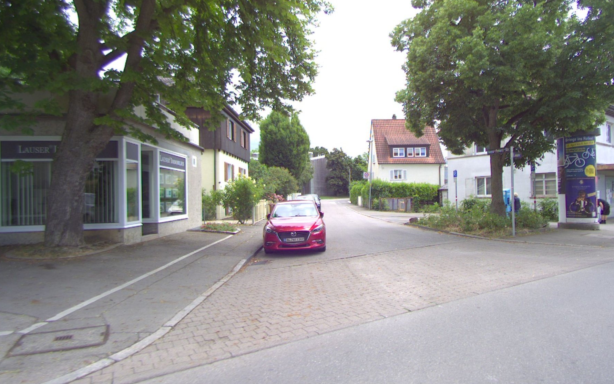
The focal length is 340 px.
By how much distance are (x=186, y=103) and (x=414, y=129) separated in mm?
11399

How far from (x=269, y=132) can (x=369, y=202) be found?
49.8ft

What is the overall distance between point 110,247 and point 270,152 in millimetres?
31795

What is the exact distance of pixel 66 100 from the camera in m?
9.35

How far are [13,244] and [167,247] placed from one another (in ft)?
12.4

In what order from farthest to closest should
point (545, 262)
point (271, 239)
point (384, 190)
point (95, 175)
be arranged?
point (384, 190)
point (95, 175)
point (271, 239)
point (545, 262)

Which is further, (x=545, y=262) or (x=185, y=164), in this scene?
(x=185, y=164)

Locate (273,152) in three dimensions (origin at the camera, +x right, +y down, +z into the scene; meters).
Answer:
(-3.97, -4.49, 40.00)

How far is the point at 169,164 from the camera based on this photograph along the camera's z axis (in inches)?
493

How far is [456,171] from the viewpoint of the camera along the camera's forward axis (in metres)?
26.6

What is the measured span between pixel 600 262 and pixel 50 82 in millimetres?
12539

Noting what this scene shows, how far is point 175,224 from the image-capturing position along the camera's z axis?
42.3ft

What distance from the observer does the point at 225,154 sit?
2352cm

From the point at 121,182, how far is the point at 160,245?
195cm

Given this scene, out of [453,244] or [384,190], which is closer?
[453,244]

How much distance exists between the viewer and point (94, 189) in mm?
10364

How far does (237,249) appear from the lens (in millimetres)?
9690

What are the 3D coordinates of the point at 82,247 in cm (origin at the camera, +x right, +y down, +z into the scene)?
(-537, 127, 833)

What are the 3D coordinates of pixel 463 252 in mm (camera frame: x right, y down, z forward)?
(4117, 1520, 8773)

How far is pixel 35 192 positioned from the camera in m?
12.1

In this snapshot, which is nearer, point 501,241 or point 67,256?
point 67,256

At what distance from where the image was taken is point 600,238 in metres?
10.6

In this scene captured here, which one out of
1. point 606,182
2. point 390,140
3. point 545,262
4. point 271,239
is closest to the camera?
point 545,262
